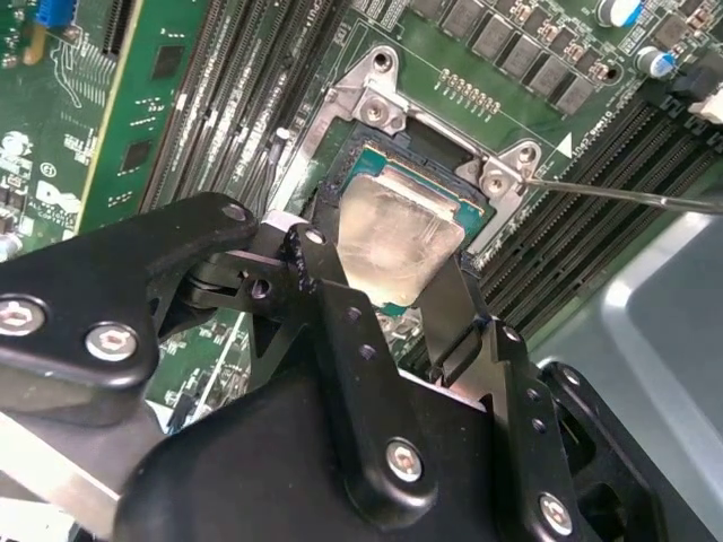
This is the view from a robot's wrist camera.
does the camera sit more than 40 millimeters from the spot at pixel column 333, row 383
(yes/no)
Yes.
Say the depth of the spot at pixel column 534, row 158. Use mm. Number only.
147
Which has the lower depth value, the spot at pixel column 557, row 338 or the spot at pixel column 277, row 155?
spot at pixel column 277, row 155
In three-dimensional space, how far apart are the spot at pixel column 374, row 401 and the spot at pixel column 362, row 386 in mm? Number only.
3
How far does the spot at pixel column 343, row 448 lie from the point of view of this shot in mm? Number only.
64
